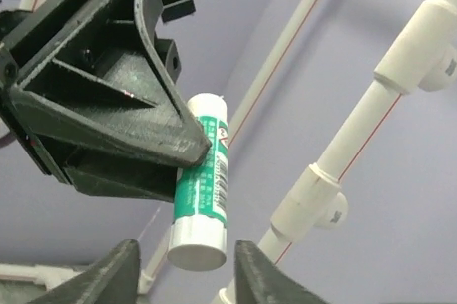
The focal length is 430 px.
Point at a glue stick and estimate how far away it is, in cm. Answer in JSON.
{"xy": [198, 229], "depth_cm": 14.4}
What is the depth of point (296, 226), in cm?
37.4
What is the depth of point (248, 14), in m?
0.793
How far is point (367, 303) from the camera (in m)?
0.599
